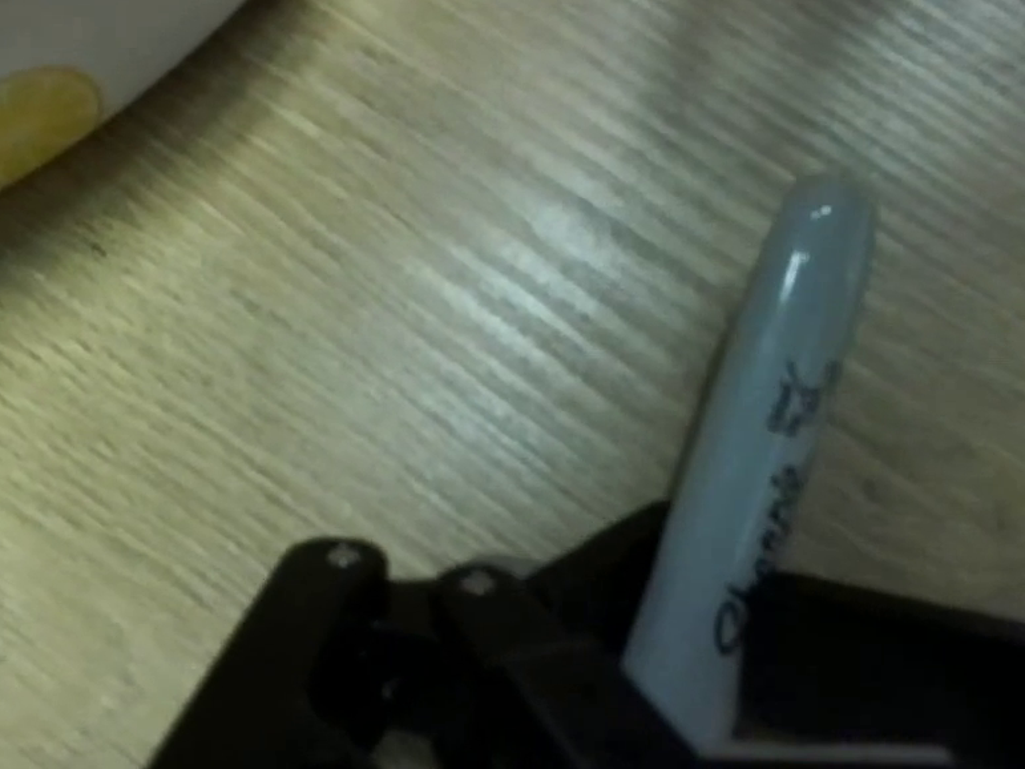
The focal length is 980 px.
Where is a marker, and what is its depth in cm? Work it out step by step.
Pixel: (793, 326)
Edges: (690, 441), (806, 476)
Apparent size = sqrt((806 - 690)**2 + (476 - 441)**2) = 121 px
Actual size ~ 1.8 cm
Depth = focal length * actual size / apparent size = 980 * 1.8 / 121 = 14.6 cm
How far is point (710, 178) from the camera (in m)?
0.173
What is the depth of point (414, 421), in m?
0.168
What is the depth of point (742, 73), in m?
0.176
